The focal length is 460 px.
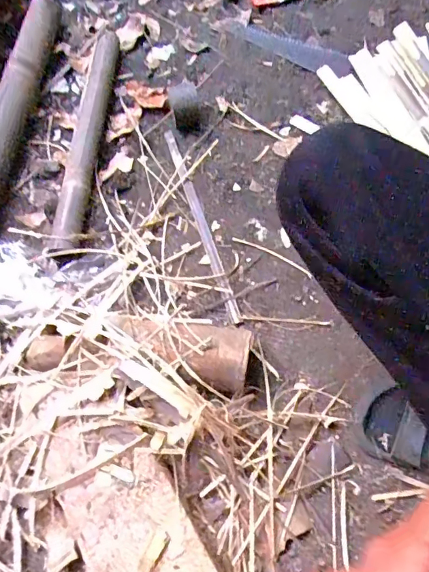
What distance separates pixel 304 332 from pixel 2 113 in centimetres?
66.4

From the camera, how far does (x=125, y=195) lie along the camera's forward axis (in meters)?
0.78

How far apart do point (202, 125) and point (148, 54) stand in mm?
245

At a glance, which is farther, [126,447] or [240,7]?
[240,7]

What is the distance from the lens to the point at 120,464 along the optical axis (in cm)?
53.1

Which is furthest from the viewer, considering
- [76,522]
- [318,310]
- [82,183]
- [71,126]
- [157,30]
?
[157,30]

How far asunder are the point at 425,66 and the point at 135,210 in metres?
0.55

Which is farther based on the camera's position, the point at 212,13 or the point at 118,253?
the point at 212,13

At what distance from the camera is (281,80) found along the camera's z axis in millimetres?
883

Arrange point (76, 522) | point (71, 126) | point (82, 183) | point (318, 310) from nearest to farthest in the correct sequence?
point (76, 522) < point (318, 310) < point (82, 183) < point (71, 126)

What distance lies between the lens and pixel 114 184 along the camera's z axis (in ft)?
2.59

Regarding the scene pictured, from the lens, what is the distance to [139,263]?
2.302ft

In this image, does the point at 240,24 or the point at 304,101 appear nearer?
the point at 304,101

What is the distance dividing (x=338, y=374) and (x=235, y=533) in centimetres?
23.7

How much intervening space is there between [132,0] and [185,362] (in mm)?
837

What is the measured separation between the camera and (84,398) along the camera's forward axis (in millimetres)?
558

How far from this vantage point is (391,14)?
3.074 ft

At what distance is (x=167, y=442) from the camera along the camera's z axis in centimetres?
55.4

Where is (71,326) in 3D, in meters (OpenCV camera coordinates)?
(-0.184, 0.052, 0.590)

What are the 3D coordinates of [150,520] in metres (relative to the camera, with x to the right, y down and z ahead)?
(-0.071, 0.263, 0.511)

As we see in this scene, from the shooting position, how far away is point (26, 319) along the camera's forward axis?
65.6 centimetres

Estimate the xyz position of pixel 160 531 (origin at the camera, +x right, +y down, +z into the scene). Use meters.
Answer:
(-0.060, 0.270, 0.503)

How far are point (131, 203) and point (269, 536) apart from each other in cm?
53.0
